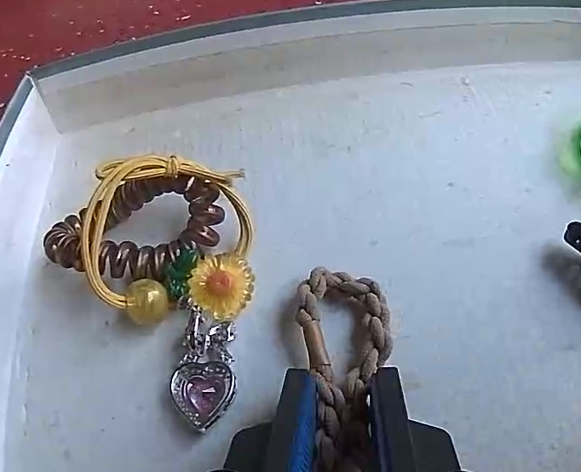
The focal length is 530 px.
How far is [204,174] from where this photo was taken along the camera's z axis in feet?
0.498

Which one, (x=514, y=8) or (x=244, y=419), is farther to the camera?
(x=514, y=8)

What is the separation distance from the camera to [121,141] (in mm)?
207

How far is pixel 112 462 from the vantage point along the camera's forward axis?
5.13 inches

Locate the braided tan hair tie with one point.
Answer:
(343, 348)

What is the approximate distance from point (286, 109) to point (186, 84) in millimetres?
43

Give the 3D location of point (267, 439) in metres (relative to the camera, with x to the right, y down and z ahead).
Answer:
(-0.005, 0.040, 0.098)

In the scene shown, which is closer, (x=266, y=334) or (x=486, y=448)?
(x=486, y=448)

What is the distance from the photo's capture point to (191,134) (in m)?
0.202

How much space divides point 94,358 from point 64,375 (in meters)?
0.012

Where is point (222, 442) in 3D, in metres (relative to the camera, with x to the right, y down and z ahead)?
(-0.019, 0.054, 0.130)

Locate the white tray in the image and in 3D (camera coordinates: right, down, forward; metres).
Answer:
[424, 25], at (0.052, -0.085, 0.195)

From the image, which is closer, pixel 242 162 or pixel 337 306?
pixel 337 306

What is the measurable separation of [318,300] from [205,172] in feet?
0.162

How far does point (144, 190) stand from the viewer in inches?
6.30

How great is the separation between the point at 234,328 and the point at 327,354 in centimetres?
2.8

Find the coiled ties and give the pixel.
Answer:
[147, 228]

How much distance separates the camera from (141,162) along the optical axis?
149 millimetres

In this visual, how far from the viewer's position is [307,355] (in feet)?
0.452

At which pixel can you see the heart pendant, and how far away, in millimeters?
(203, 392), 133 millimeters

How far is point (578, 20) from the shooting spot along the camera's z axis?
191 millimetres
